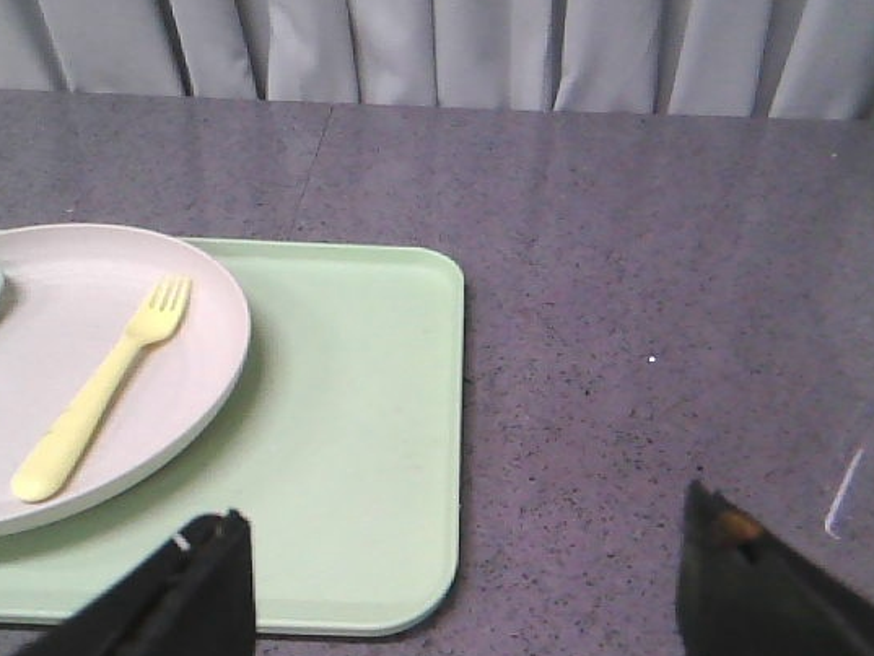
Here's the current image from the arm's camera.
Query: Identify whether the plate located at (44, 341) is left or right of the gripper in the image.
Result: left
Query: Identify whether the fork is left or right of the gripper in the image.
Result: left
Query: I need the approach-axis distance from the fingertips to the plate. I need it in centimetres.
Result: around 31.9 centimeters
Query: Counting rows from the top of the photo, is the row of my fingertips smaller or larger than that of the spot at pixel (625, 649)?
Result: smaller
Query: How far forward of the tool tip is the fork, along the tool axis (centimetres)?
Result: around 28.4 centimeters
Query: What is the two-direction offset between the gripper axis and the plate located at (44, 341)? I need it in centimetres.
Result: 22.7 centimeters left, 8.3 centimeters down
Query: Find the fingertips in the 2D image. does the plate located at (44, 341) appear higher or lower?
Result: higher
